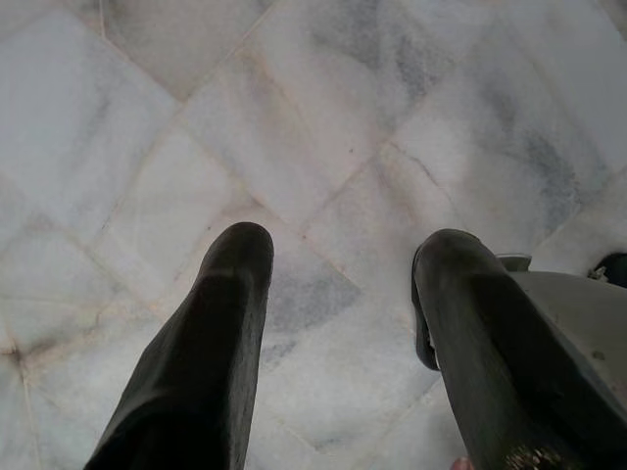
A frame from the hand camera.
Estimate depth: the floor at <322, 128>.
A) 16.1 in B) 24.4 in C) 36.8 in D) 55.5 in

B

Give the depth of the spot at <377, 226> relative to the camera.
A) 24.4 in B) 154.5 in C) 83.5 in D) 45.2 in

A

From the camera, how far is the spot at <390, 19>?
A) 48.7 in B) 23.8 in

B

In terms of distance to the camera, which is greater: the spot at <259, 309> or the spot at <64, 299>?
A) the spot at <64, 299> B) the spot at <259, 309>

A

